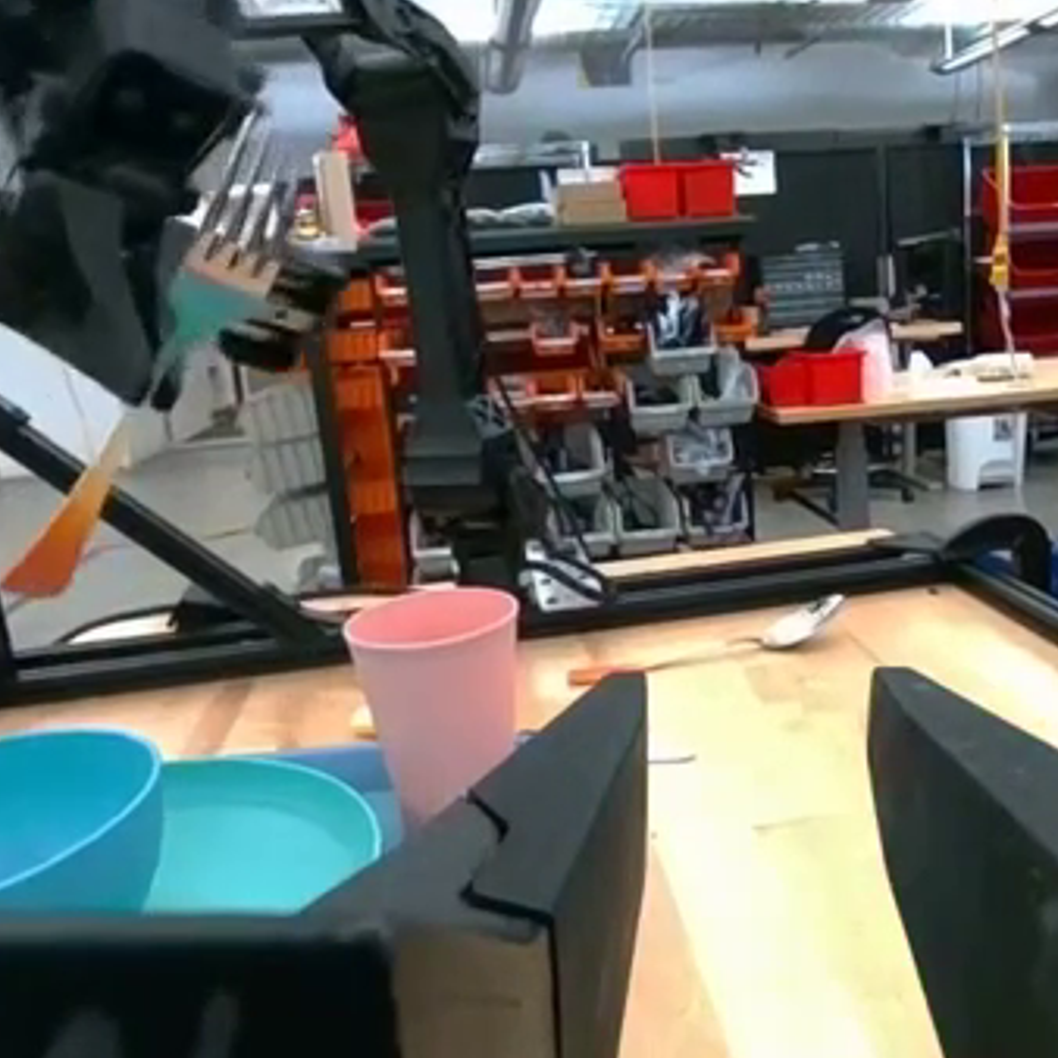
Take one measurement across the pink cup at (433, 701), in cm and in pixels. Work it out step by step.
True size ≈ 6.8 cm
Endpoints: (373, 720), (517, 676)
Size in pixels = √((517 − 373)² + (720 − 676)²) = 151 px
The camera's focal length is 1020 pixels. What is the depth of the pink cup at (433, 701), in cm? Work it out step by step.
Depth = focal length × true size ÷ size in pixels = 1020 × 6.8 ÷ 151 = 45.9 cm
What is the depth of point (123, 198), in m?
0.352
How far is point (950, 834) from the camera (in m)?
0.082
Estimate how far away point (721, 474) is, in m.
2.379
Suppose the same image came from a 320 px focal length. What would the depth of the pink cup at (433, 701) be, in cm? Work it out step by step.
Depth = focal length × true size ÷ size in pixels = 320 × 6.8 ÷ 151 = 14.4 cm
